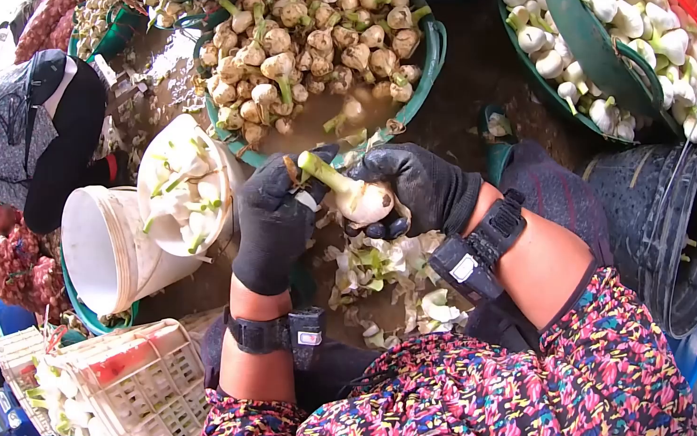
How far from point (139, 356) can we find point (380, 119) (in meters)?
0.64

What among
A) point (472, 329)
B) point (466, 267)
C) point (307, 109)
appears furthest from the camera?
point (307, 109)

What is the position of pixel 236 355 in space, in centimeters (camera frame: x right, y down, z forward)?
(-11.1, 14.3, 25.7)

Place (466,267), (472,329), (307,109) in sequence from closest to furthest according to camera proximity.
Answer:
(466,267) → (472,329) → (307,109)

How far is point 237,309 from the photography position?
0.26 metres

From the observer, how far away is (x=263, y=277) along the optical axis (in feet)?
0.82

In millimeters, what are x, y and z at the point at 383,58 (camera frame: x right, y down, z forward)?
(72, -311, 507)

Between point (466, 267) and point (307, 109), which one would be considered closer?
point (466, 267)

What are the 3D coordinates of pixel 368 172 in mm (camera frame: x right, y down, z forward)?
(18, -40, 256)

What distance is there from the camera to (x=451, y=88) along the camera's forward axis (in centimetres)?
65.2

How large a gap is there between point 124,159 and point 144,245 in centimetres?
56.8

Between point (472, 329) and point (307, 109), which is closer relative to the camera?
point (472, 329)

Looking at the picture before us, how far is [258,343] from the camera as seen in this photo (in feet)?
0.82

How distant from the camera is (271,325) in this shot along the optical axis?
26.3cm

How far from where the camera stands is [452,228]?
0.26m

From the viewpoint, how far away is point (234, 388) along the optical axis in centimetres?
24.7

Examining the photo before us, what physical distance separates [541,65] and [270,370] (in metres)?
0.68

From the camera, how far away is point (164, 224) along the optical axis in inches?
23.09

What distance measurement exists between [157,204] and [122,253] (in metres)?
0.14

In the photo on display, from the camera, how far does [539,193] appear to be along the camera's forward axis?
0.28 metres

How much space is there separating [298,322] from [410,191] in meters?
0.16

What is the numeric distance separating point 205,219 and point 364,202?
1.287 feet
